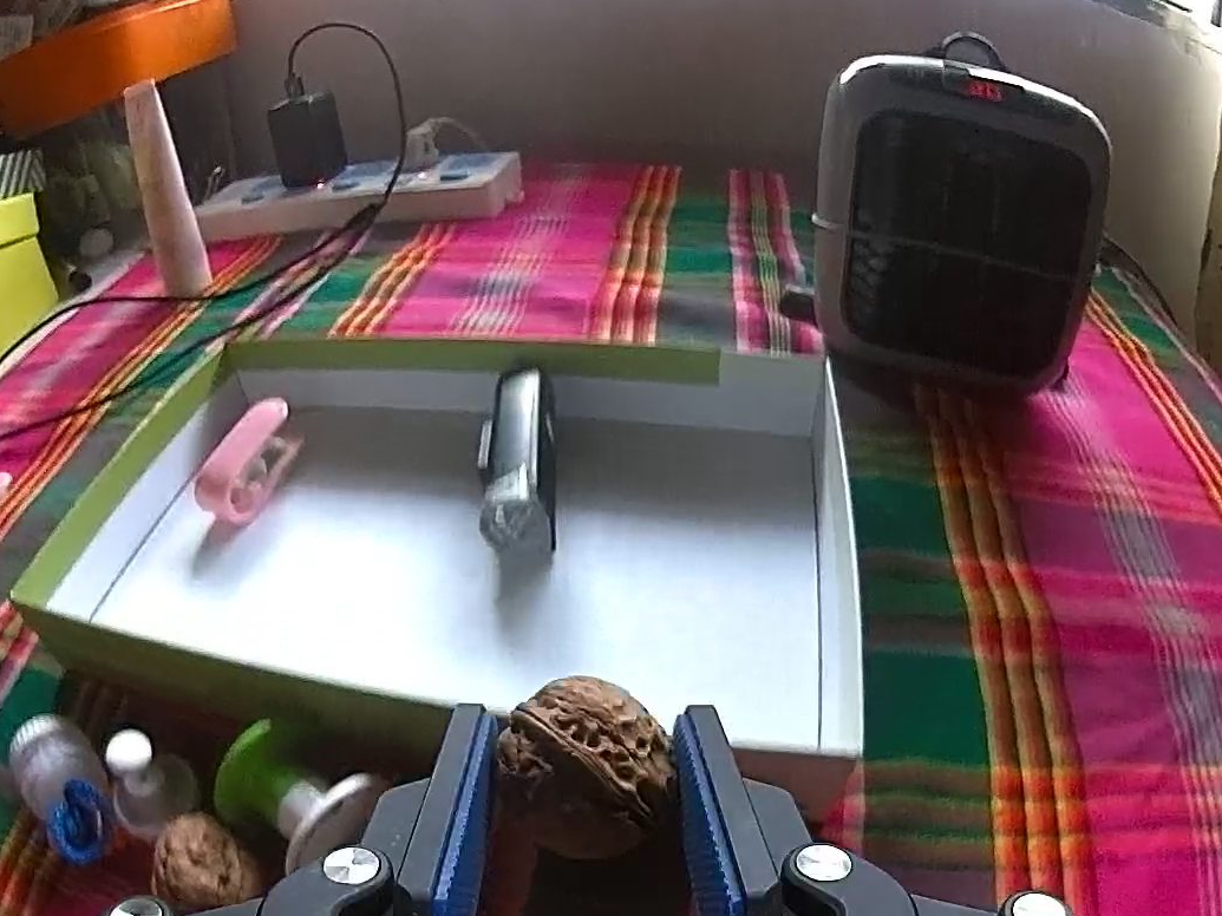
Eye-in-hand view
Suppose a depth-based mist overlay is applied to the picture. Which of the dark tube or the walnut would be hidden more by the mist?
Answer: The dark tube.
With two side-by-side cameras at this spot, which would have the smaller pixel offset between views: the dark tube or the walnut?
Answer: The dark tube.
